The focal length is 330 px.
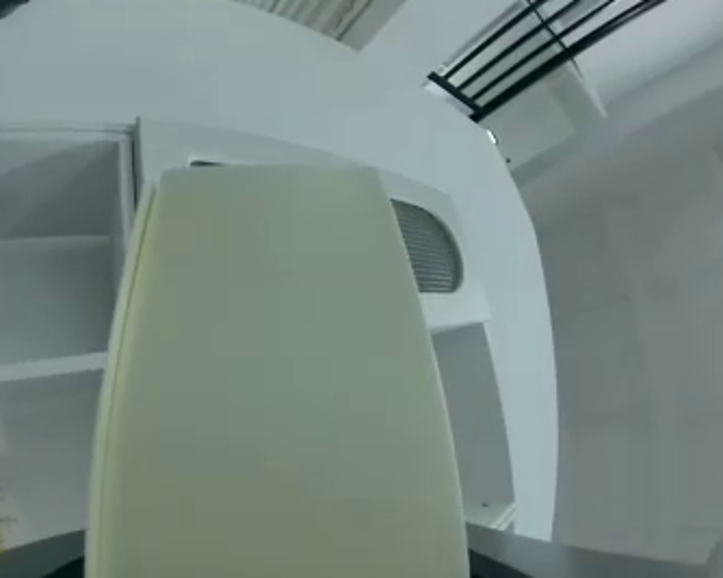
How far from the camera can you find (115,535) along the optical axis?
4.5cm

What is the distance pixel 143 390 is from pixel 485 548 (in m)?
0.102

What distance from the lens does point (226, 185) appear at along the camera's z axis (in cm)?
10.8

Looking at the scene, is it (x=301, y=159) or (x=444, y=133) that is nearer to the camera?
(x=301, y=159)

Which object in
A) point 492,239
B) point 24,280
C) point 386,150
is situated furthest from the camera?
point 492,239

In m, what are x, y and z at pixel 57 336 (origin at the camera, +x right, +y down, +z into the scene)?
(-0.442, 0.052, 0.346)

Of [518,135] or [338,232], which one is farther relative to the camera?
[518,135]

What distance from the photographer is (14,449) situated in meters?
0.244

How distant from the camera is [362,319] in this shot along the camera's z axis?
94 millimetres

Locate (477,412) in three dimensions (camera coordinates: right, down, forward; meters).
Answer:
(0.255, 0.251, 0.674)

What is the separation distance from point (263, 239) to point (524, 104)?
15.553 ft

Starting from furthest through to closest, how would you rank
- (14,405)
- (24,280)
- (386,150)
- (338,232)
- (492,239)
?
(492,239), (386,150), (24,280), (14,405), (338,232)

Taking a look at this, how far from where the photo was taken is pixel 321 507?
2.58 inches

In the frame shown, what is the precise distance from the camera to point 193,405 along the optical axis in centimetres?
7.0

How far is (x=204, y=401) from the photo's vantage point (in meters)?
0.071

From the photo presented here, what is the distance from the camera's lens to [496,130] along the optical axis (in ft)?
13.663

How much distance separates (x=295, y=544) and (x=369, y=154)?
44.67 inches

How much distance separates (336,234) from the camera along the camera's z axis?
10.6cm

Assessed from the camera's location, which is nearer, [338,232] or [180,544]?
[180,544]

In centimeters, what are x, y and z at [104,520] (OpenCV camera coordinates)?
(-5.5, 5.1, 4.6)

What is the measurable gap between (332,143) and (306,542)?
1029 millimetres

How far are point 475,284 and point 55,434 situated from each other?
78.3cm

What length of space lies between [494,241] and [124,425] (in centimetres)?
170.0
